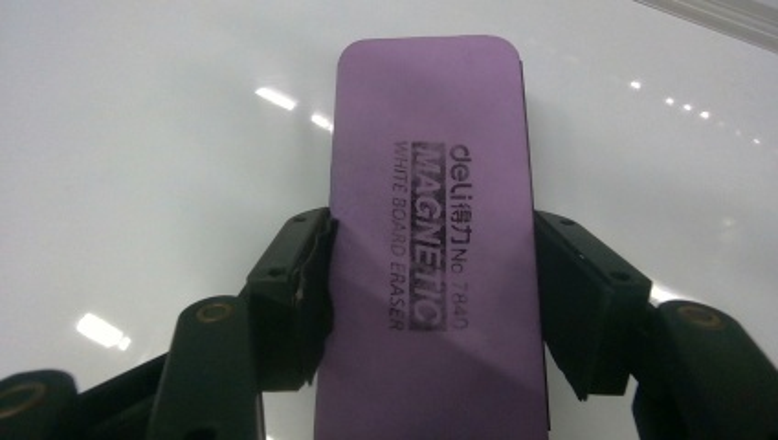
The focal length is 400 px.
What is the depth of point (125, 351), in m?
0.12
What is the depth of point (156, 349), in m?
0.12
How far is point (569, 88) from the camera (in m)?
0.14
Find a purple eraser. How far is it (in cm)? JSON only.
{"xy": [433, 373], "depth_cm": 7.9}
